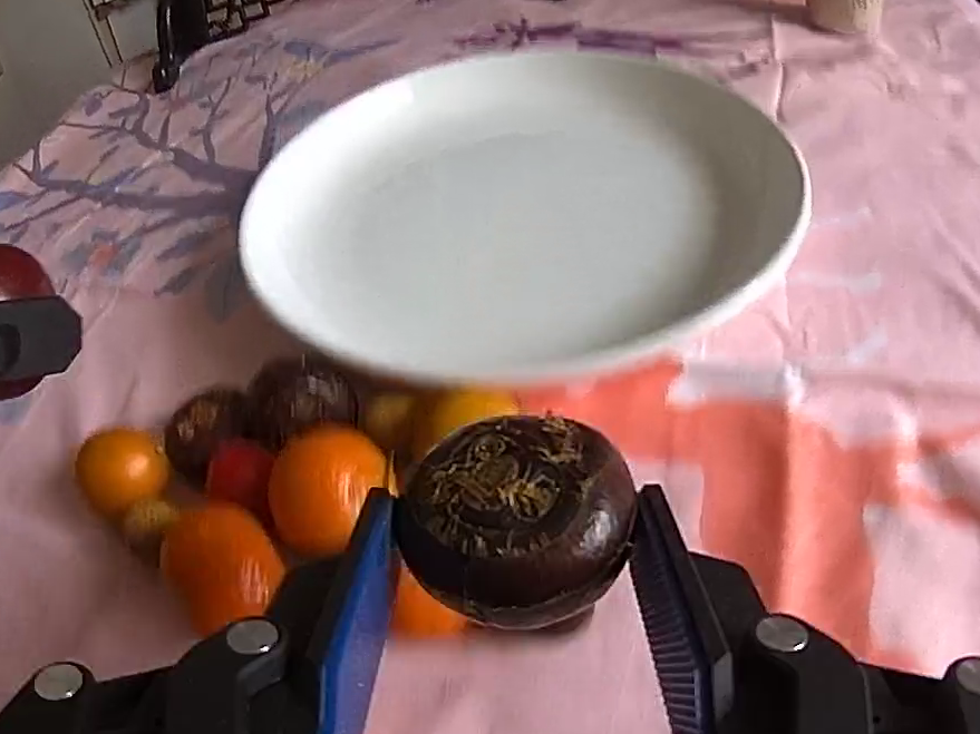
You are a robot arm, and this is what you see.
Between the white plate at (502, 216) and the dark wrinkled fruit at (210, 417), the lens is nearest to the dark wrinkled fruit.
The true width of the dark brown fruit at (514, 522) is 3.6 cm.
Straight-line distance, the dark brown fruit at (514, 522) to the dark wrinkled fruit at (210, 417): 17.3 cm.
